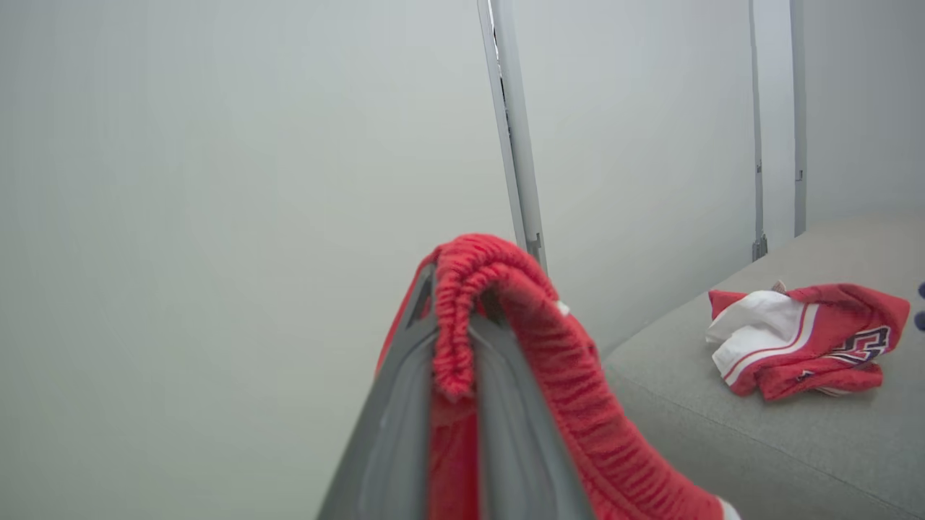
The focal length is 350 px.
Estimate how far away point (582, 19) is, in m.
0.754
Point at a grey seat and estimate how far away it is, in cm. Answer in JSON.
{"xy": [814, 456], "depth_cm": 33.0}
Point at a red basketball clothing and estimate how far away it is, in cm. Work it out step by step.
Pixel: (804, 338)
Edge pixels: (806, 288), (811, 388)
Span in the image = √((811 - 806)² + (388 - 288)²) = 100 px
Real span ≈ 11.3 cm
Distance from the camera = focal length · real span / span in the image = 350 · 11.3 / 100 = 39.6 cm
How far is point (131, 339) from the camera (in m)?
0.455
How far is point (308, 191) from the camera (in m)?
0.550
